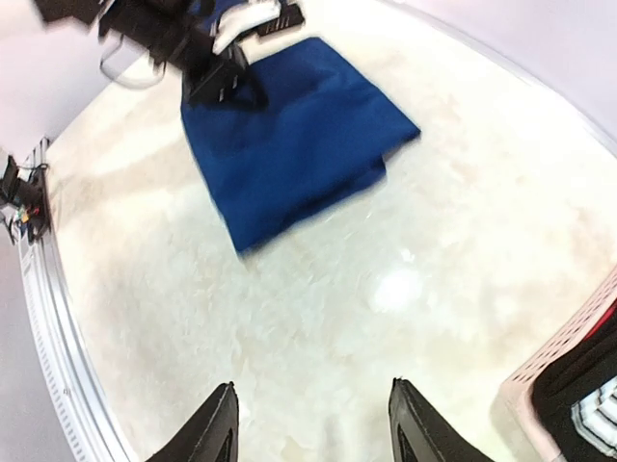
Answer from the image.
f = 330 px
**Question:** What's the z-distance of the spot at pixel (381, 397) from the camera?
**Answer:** 10.8 inches

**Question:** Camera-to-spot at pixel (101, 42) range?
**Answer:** 21.4 inches

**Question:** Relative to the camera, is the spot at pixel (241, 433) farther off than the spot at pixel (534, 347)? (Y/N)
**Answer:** Y

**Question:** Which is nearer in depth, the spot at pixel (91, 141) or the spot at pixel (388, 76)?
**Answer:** the spot at pixel (388, 76)

